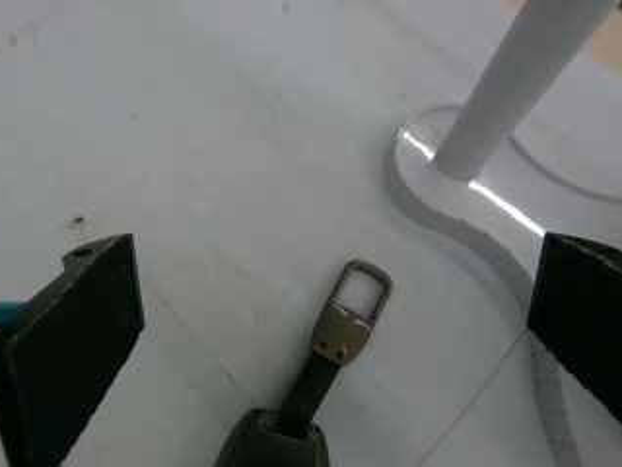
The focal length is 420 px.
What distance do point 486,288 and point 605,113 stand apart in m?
0.114

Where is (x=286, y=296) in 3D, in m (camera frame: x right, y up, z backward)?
(-0.010, -0.026, -0.171)

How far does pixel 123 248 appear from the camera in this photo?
0.267 feet

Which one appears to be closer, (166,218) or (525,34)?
(525,34)

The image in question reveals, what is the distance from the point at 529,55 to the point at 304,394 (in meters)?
0.132

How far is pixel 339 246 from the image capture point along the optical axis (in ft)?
0.593

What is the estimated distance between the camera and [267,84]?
0.209 m

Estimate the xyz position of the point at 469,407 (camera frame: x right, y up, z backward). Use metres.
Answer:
(0.059, -0.066, -0.162)

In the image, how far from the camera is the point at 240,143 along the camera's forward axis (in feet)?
0.643

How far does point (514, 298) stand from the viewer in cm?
17.7

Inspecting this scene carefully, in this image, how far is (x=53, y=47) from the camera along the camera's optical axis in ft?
0.690

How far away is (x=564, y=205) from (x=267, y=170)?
0.415 ft

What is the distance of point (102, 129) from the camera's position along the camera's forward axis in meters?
0.194

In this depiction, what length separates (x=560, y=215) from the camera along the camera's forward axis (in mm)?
178

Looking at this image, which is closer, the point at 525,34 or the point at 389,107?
the point at 525,34

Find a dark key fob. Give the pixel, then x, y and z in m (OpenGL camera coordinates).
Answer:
(276, 442), at (-0.011, -0.069, -0.139)

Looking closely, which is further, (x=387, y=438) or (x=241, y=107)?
(x=241, y=107)

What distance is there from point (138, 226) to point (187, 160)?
0.123 feet
